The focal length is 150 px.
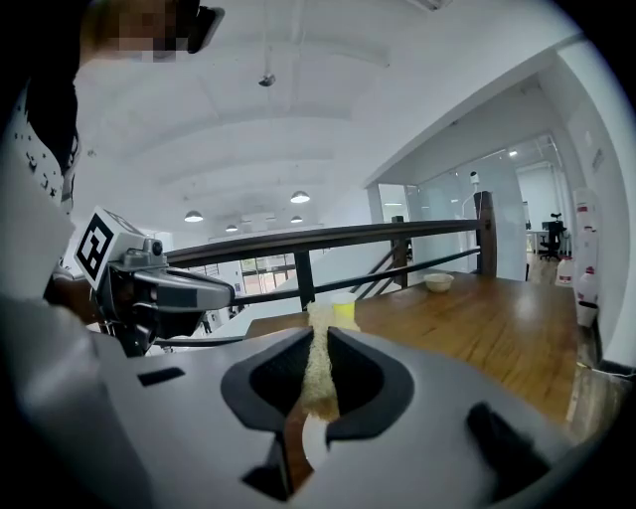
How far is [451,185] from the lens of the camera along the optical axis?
262.0 centimetres

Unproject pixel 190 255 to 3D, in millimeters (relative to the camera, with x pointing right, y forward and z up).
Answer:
(-509, 467, -4)

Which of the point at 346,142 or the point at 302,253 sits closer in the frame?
the point at 302,253

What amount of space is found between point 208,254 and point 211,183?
5.045 m

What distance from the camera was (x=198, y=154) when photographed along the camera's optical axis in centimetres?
261.1

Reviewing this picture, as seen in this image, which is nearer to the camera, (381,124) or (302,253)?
(302,253)

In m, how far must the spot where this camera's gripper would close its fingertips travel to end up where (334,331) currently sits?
0.018

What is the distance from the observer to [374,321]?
0.384 metres

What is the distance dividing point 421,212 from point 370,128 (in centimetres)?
264.8

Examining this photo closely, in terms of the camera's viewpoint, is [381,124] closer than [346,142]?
Yes

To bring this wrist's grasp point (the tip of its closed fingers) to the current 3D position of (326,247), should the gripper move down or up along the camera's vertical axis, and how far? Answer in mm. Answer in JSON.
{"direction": "up", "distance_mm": 85}

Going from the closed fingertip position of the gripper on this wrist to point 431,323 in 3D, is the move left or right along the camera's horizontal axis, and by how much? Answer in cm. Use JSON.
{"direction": "right", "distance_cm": 28.4}

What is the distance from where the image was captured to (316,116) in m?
2.454

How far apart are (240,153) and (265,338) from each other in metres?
4.458

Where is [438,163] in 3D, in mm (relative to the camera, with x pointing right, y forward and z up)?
(2587, 2521, 2037)

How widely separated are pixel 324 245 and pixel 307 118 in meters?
3.394

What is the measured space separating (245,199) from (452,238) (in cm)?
670.7

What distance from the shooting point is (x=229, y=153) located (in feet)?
9.689

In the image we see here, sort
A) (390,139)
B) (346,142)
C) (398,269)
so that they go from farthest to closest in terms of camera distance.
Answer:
1. (346,142)
2. (390,139)
3. (398,269)

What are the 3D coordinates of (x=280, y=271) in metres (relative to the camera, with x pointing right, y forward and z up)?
(-1.839, 6.453, -0.747)

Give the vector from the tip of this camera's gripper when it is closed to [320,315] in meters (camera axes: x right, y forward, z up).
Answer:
(0.005, 0.013, 0.003)

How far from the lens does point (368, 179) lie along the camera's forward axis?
2.751 metres

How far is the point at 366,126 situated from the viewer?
224.9cm

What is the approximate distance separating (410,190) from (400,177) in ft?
2.058

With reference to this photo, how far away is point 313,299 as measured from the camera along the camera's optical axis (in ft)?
1.938

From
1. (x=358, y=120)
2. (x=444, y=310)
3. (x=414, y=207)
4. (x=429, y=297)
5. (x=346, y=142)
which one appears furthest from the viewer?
(x=414, y=207)

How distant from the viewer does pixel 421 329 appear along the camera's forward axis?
0.984 feet
